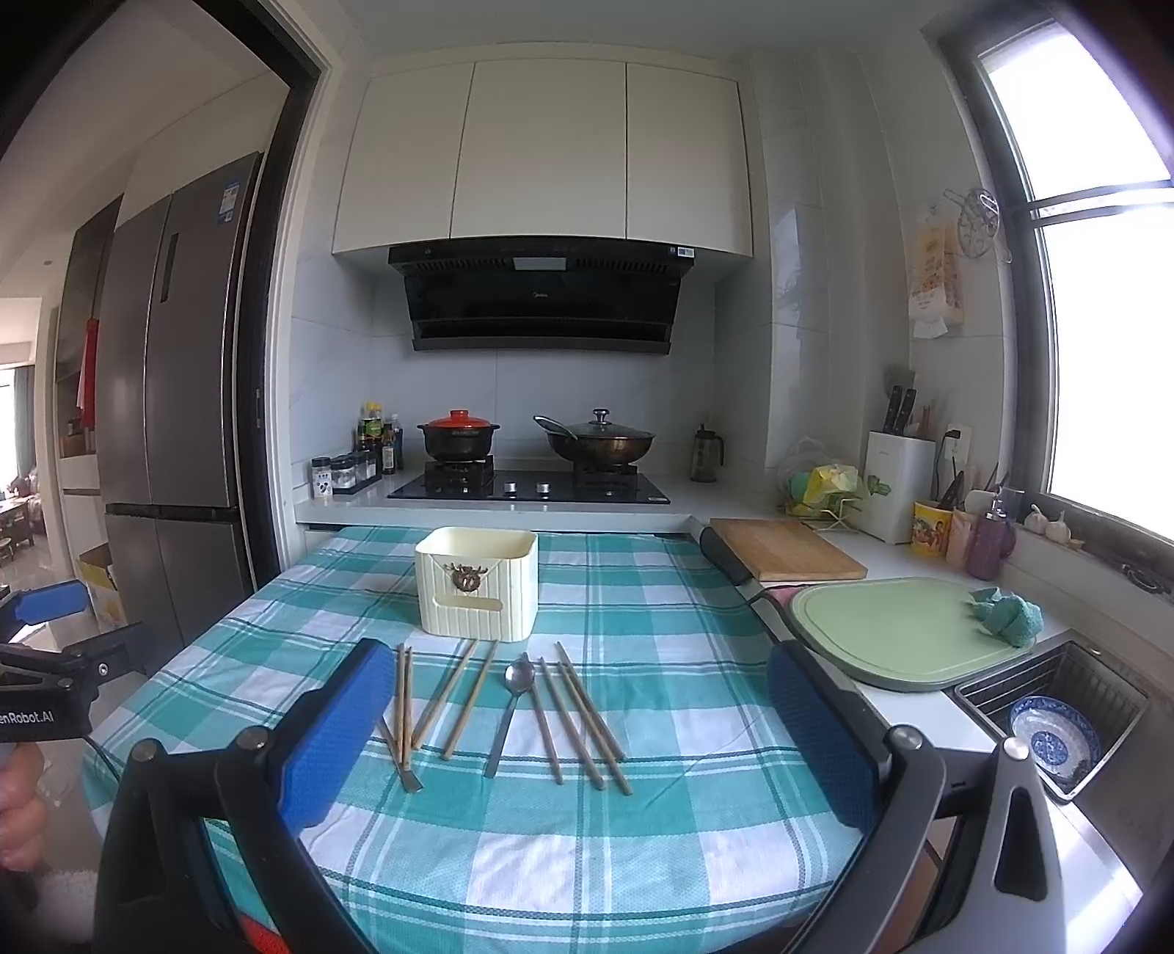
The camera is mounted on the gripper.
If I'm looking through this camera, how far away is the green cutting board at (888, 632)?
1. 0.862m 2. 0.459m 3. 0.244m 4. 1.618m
2.
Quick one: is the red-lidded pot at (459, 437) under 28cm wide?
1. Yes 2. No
1.
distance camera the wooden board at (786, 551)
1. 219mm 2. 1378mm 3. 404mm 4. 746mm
4.
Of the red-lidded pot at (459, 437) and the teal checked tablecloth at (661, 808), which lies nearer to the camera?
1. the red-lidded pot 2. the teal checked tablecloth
2.
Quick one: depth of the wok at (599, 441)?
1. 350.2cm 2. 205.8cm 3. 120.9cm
3.
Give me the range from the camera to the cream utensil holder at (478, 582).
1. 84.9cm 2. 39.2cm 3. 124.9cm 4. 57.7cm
4.
